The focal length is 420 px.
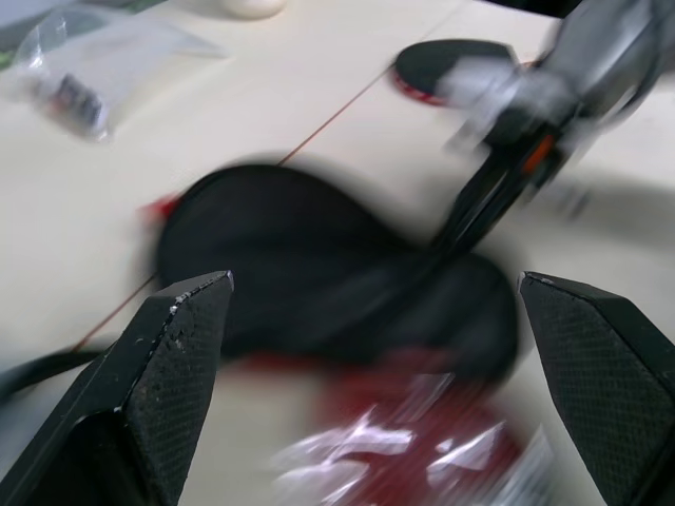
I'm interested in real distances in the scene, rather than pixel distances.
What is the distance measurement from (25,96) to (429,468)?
1.770 feet

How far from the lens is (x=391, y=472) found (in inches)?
8.15

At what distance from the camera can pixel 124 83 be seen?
0.446 meters

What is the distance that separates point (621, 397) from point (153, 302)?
0.080m

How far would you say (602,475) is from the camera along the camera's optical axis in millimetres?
70

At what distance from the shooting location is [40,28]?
45.0cm

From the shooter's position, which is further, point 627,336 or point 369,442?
point 369,442

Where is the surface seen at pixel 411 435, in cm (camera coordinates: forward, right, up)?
(21.8, 3.9, -9.5)

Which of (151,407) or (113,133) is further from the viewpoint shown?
(113,133)

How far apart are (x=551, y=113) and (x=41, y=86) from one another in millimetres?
487

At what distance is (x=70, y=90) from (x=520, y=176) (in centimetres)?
43.2

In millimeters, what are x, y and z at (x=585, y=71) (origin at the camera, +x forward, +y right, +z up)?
(231, 139, 104)

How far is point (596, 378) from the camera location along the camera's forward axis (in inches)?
2.82

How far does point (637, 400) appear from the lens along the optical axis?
0.061m

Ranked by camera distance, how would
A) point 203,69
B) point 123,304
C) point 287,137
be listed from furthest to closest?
point 203,69
point 287,137
point 123,304

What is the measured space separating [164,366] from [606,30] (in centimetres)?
27.7

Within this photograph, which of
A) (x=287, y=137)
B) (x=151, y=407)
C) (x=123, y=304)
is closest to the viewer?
(x=151, y=407)

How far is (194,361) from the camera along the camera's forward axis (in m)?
0.077

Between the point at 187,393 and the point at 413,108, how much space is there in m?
0.423

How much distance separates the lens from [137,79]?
0.459m

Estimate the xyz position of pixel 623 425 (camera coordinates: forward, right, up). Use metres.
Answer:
(0.065, 0.045, -0.027)

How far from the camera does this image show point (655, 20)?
21.9 centimetres
